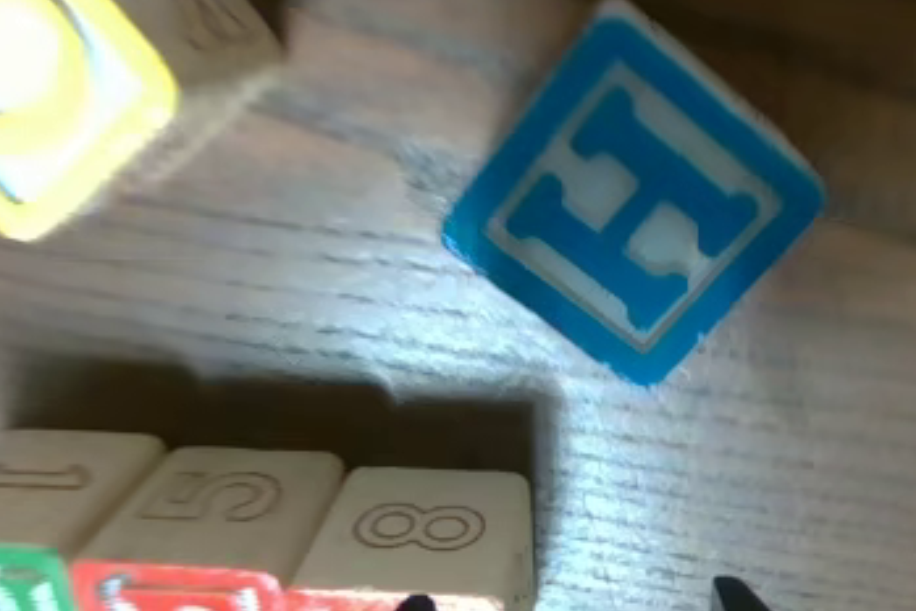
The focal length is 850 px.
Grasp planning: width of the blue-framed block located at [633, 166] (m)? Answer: 0.029 m
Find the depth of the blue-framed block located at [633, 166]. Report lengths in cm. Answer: 8.7 cm
